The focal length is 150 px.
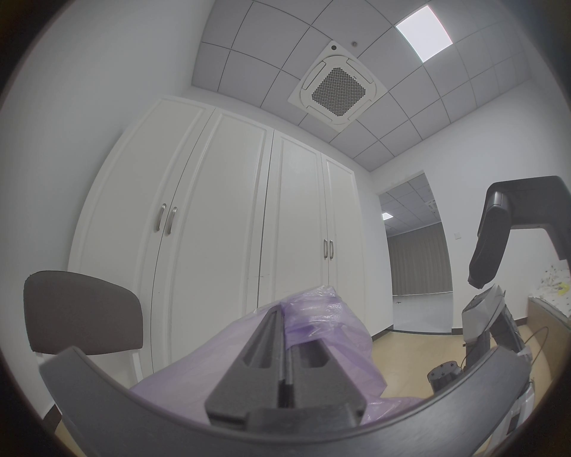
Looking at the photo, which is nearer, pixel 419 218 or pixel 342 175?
pixel 342 175

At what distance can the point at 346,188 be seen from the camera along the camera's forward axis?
1.127m

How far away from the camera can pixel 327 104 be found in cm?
149.6

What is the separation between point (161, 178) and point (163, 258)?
32.7cm

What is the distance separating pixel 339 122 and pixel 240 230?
205.3cm

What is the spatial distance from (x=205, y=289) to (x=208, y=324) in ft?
0.434

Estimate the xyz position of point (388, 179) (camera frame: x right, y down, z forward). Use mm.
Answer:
(1914, -918, 2431)

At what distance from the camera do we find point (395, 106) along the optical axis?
1381 mm

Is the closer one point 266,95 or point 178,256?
point 178,256

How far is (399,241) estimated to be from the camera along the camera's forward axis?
5504 mm

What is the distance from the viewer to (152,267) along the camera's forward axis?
43.0 cm

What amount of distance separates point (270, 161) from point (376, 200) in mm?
2522

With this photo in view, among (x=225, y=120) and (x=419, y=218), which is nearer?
(x=225, y=120)

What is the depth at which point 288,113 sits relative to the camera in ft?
5.621

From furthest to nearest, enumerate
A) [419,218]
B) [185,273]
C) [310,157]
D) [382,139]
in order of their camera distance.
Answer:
[419,218] > [382,139] > [310,157] > [185,273]

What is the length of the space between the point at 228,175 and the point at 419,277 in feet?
23.527

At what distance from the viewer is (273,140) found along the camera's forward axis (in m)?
0.878

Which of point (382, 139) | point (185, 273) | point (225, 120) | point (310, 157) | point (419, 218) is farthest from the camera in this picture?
point (419, 218)

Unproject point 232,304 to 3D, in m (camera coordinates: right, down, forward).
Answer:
(-0.203, 0.289, 0.537)

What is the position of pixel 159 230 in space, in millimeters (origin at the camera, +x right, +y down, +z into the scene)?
(-464, 5, 471)

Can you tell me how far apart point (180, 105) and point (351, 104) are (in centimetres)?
181.3

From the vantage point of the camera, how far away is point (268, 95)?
146.3 centimetres

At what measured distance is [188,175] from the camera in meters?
0.576
